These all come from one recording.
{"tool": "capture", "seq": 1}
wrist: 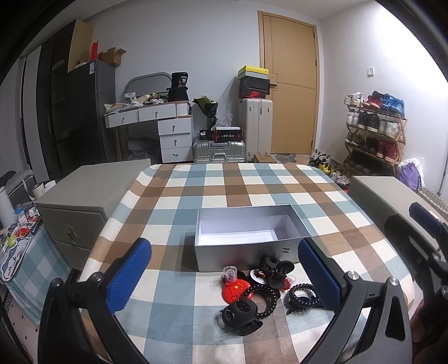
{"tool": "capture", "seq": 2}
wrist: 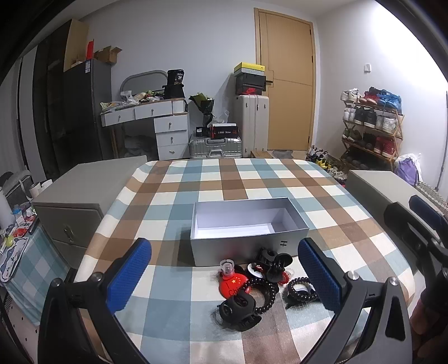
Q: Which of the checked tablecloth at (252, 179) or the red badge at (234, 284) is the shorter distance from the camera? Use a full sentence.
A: Checking the checked tablecloth at (252, 179) against the red badge at (234, 284), the one with less depth is the red badge.
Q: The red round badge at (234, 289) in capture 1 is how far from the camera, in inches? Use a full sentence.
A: The z-distance from the camera to the red round badge at (234, 289) in capture 1 is 8.8 in.
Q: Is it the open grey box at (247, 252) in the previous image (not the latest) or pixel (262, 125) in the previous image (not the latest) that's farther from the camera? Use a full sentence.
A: Comparing the open grey box at (247, 252) in the previous image (not the latest) with pixel (262, 125) in the previous image (not the latest), the object at greater depth is pixel (262, 125) in the previous image (not the latest).
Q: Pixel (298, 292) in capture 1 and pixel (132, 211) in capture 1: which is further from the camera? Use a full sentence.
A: Between pixel (298, 292) in capture 1 and pixel (132, 211) in capture 1, the greater distance from the camera belongs to pixel (132, 211) in capture 1.
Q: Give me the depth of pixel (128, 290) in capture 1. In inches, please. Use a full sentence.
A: The distance from the camera to pixel (128, 290) in capture 1 is 2.7 in.
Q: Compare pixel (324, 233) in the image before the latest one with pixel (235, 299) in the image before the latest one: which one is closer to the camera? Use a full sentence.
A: Of pixel (324, 233) in the image before the latest one and pixel (235, 299) in the image before the latest one, the one in front from the camera's view is pixel (235, 299) in the image before the latest one.
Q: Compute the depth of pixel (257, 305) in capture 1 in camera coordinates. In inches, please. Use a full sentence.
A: Measured from the camera, pixel (257, 305) in capture 1 is 8.2 in away.
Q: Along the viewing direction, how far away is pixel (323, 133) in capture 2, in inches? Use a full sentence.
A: From where the picture was taken, pixel (323, 133) in capture 2 is about 82.8 in away.
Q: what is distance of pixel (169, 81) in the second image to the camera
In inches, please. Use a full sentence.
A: In camera coordinates, pixel (169, 81) in the second image has a depth of 55.6 in.
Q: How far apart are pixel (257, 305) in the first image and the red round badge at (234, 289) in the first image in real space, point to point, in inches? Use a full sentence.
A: From pixel (257, 305) in the first image to the red round badge at (234, 289) in the first image it is 1.7 in.
